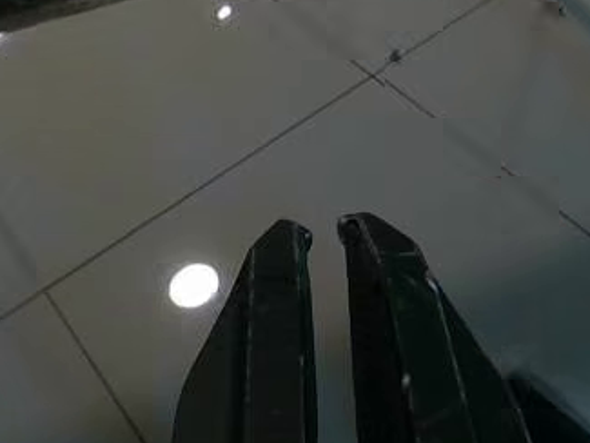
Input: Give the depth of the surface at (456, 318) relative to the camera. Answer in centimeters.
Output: Around 8.3 centimeters.
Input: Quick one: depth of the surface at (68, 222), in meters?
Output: Around 0.951 meters.
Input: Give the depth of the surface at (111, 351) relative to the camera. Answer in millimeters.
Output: Around 852 millimeters.
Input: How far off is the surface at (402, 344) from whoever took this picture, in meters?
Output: Around 0.078 meters.
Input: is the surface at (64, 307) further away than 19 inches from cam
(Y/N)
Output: Y.
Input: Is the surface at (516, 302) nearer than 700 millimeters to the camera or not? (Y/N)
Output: N.
